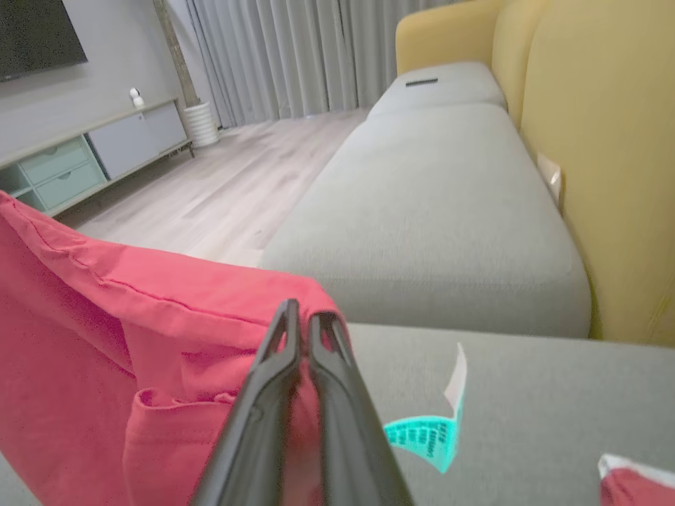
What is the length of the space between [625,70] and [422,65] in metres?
2.20

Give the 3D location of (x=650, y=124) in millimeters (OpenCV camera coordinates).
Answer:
(364, -149, 439)

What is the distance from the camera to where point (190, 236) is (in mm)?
1616

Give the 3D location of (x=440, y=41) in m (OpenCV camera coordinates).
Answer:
(0.647, -1.341, 2.360)

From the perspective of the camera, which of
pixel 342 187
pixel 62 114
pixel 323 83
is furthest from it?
pixel 323 83

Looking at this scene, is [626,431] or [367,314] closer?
[626,431]

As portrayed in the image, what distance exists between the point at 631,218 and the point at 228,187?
6.596 ft

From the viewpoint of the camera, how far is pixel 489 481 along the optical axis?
0.833ft

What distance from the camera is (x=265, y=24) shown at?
337.0 centimetres

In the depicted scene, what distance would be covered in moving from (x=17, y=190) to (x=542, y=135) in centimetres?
234.2

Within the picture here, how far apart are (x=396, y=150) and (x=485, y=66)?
1.53 m

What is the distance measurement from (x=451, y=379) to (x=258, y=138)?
326.0 cm

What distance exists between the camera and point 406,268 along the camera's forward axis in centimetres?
56.5

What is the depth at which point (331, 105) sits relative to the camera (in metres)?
3.64

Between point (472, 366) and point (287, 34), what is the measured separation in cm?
377.3

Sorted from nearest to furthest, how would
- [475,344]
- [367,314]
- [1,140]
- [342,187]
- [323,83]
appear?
[475,344] → [367,314] → [342,187] → [1,140] → [323,83]

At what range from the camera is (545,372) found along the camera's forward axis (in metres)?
0.34

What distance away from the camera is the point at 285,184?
2026mm

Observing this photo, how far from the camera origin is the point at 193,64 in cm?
351.7

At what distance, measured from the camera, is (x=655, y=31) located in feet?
1.53

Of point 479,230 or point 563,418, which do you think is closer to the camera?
point 563,418

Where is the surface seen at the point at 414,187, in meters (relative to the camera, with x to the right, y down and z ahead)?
(0.159, -0.137, 0.761)

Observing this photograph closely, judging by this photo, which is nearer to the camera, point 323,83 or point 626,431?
point 626,431
